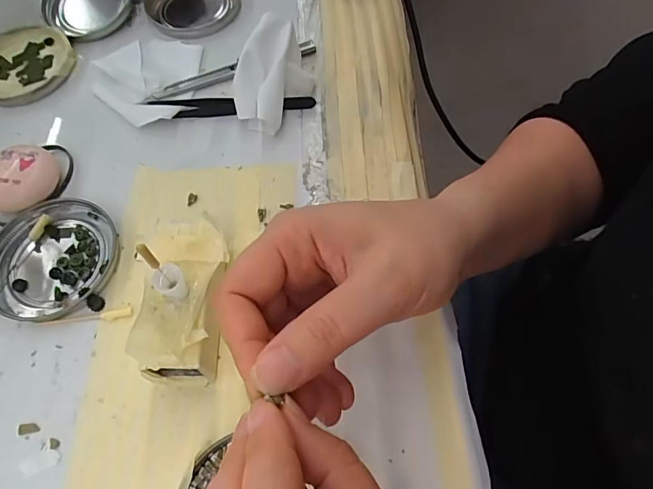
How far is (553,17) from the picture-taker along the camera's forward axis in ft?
4.553

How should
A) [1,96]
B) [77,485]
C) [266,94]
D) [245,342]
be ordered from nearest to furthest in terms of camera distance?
1. [245,342]
2. [77,485]
3. [266,94]
4. [1,96]

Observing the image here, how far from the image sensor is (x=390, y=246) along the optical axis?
169mm

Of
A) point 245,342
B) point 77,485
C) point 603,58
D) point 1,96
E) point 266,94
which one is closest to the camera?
point 245,342

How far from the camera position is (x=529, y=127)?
0.326 metres

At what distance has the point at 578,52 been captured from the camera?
1.386 meters

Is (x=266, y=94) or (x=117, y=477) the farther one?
(x=266, y=94)

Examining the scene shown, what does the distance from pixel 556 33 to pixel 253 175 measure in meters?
1.507

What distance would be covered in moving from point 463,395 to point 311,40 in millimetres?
276

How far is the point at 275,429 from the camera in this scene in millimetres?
136

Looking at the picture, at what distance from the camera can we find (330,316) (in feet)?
0.507

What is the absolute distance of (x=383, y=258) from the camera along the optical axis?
16.4 cm

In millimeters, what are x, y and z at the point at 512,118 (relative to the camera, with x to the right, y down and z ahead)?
(557, -381, 1354)

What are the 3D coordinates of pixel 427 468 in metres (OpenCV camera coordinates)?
(0.048, 0.107, 0.216)

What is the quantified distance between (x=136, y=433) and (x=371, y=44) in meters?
0.301

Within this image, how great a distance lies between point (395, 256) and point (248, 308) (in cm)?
5.8

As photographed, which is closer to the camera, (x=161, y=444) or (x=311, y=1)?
(x=161, y=444)

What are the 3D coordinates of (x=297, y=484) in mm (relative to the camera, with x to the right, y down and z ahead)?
(-8, 64, 119)

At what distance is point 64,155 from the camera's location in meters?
0.298

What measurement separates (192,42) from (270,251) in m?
0.254

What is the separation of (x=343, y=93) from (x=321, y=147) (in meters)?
0.045

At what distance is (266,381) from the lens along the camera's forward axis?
0.488 feet

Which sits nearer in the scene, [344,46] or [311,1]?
[344,46]
